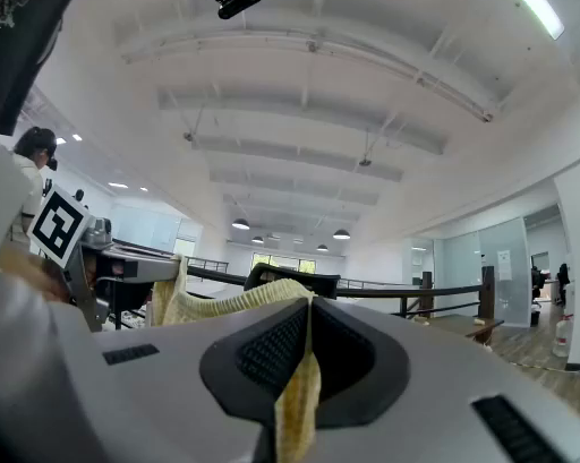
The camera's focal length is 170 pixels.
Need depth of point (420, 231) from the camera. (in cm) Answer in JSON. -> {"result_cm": 328}
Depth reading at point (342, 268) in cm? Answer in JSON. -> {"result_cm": 744}
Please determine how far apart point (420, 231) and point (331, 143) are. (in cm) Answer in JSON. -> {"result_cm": 291}
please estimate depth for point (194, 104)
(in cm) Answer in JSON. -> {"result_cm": 259}
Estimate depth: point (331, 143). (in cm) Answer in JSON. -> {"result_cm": 331}
